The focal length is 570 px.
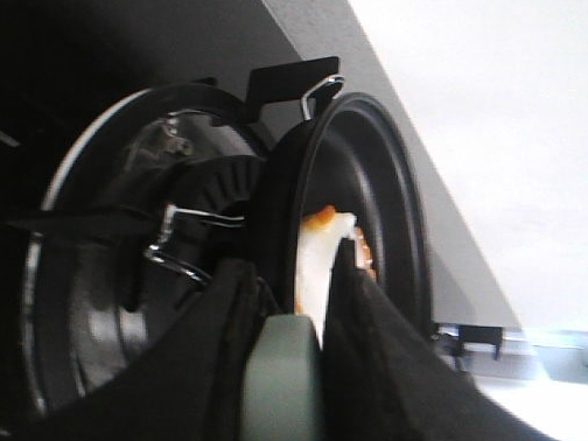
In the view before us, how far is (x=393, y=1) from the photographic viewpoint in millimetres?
441

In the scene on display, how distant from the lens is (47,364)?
194mm

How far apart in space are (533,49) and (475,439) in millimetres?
464

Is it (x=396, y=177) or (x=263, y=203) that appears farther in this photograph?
(x=396, y=177)

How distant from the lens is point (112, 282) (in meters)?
0.215

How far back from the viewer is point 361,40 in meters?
0.477

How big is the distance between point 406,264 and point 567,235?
1.819 feet

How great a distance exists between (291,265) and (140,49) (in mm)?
134

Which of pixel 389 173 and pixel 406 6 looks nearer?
pixel 389 173

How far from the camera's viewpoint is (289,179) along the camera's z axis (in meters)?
0.189

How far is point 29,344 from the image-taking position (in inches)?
7.54

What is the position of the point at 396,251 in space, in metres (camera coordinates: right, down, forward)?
(0.054, 0.016, 0.302)

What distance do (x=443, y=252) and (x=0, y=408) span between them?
1.830 feet

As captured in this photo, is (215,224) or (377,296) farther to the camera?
(215,224)

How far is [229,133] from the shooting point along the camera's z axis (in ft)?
0.932

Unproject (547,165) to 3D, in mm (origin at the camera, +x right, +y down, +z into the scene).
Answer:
(274, -60, 616)

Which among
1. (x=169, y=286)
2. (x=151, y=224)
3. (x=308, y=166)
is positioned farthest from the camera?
(x=169, y=286)

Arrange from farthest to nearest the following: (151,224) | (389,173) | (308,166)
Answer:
(389,173)
(308,166)
(151,224)

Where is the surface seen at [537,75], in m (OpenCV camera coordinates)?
(0.210, -0.126, 0.488)

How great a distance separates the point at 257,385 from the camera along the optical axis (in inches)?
3.76

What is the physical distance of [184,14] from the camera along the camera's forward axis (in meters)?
0.274

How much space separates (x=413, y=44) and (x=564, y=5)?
0.119m

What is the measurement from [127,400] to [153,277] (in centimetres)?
14.9
